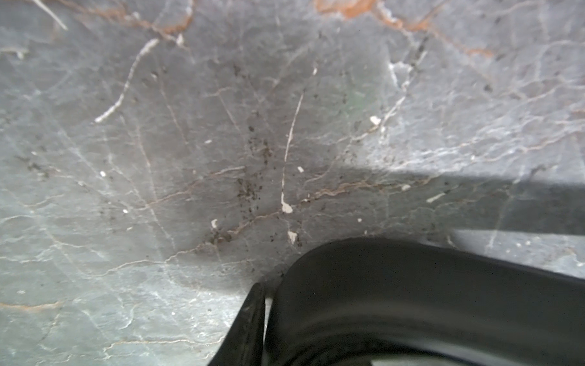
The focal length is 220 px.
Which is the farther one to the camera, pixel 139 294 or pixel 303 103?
pixel 139 294

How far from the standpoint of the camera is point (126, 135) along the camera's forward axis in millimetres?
66

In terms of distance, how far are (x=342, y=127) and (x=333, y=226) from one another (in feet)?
0.11

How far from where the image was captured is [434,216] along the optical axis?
75 mm

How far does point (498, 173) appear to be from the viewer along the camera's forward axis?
69 millimetres

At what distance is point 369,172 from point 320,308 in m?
0.04

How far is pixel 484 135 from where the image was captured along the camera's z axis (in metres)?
0.06

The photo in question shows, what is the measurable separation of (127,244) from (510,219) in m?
0.14

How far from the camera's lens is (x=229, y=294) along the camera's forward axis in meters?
0.09

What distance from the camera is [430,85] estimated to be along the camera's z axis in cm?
5.9

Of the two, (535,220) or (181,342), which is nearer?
(535,220)

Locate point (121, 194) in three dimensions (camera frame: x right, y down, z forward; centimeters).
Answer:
(-6.0, 0.4, 7.5)

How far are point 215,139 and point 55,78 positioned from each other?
0.152 feet

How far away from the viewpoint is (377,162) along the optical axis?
0.07 meters

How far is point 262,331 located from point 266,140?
6.4 cm

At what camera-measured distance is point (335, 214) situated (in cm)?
7.6

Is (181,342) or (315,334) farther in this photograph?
(181,342)

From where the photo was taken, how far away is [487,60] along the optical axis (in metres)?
0.06

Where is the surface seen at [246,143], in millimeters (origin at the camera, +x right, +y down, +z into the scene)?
(-14, -12, 67)

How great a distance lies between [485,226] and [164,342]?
147 mm

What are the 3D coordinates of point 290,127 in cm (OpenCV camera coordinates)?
(-0.1, -1.6, 6.4)
